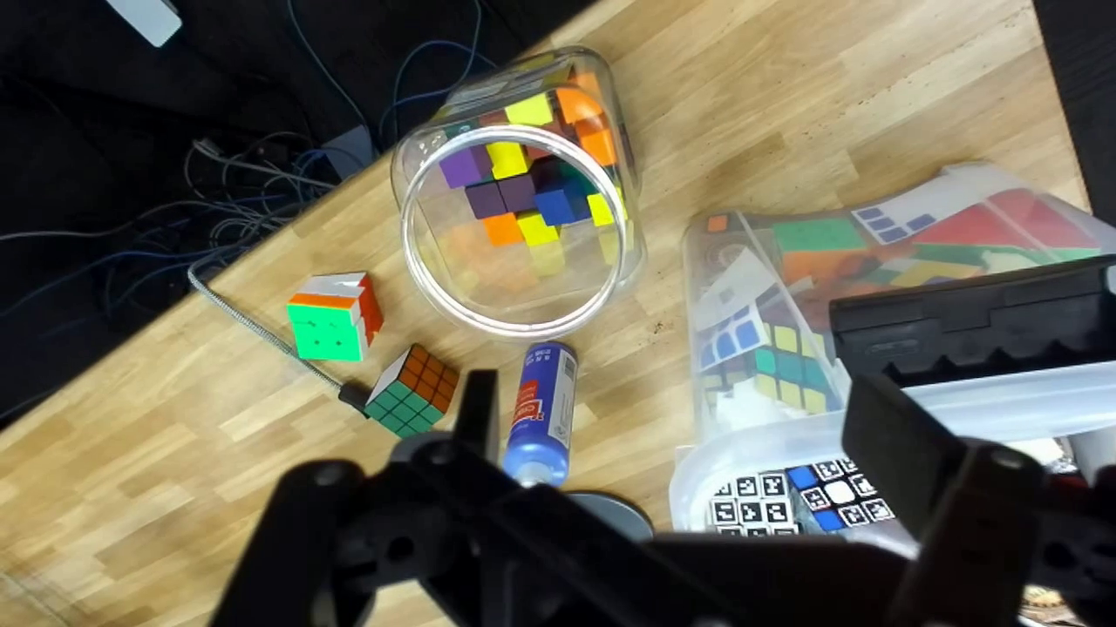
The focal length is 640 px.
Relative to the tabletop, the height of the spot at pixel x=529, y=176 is 6.5 centimetres.
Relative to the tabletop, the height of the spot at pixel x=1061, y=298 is 22.4 centimetres.
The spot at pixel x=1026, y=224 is 10.7 centimetres above the tabletop.
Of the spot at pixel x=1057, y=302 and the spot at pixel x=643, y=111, the spot at pixel x=643, y=111 is lower.
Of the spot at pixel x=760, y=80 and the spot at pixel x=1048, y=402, the spot at pixel x=760, y=80 is lower.
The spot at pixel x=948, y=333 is 22.5 centimetres above the tabletop.
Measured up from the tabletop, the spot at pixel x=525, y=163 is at 6.7 centimetres.
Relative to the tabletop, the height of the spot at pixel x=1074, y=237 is 13.6 centimetres.
